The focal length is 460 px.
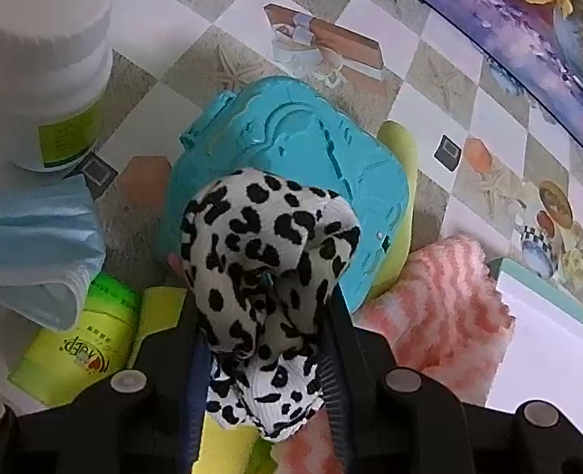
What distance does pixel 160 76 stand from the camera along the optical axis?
24.5cm

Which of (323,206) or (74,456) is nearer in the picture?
(74,456)

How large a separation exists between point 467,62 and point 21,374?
0.396 meters

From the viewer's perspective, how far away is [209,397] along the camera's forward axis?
0.119 metres

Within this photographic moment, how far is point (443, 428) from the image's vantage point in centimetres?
6.9

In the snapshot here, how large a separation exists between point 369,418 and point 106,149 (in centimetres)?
19.6

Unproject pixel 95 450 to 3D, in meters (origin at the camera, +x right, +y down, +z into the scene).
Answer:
(-0.029, 0.034, 0.061)

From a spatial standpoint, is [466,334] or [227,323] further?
[466,334]

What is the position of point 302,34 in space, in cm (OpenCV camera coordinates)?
(0.9, -13.9, 29.8)

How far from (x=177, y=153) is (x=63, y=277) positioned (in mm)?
106

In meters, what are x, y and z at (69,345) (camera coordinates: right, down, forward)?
(-0.088, 0.046, 0.167)

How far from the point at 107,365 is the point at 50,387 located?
26 millimetres

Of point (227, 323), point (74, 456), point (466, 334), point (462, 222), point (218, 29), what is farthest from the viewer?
point (462, 222)

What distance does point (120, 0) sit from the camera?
24.7 centimetres

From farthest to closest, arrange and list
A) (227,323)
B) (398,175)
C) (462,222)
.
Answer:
(462,222), (398,175), (227,323)

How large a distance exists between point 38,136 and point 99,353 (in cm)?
9.2

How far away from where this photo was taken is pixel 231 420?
0.410 ft

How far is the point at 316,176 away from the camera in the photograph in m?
0.161

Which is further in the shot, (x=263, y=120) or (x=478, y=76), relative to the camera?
(x=478, y=76)

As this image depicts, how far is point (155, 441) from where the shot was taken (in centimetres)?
7.1

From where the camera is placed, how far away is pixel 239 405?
0.121 meters

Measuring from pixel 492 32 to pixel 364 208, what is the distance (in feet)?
1.029

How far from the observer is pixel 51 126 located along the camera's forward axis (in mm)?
160
